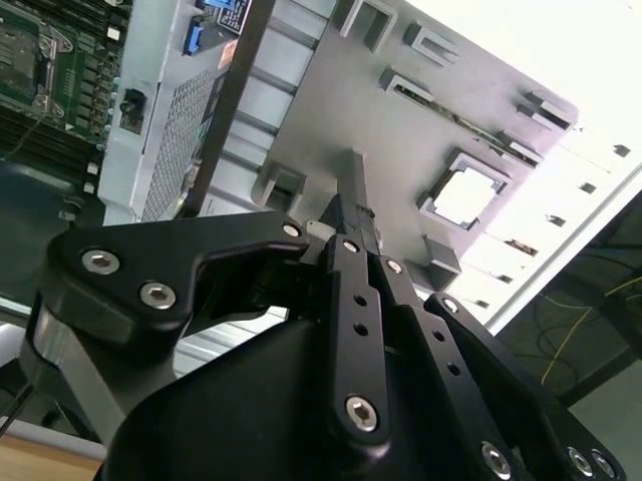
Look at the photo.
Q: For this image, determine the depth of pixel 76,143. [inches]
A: 13.4 in
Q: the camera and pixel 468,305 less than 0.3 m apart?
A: No
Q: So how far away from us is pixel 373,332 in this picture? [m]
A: 0.087 m
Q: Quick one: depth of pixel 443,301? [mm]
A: 122 mm
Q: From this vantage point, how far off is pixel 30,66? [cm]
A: 30.8 cm
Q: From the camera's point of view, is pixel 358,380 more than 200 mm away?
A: No
